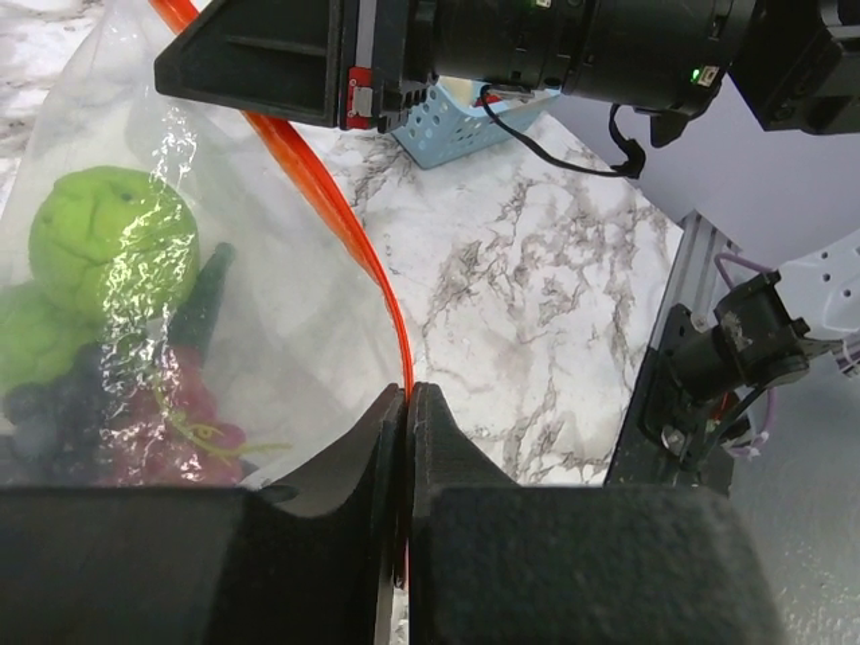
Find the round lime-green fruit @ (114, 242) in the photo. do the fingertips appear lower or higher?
Lower.
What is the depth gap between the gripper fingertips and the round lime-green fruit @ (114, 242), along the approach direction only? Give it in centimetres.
12 cm.
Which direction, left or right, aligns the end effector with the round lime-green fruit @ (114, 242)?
Left.
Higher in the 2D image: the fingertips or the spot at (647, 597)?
The fingertips.
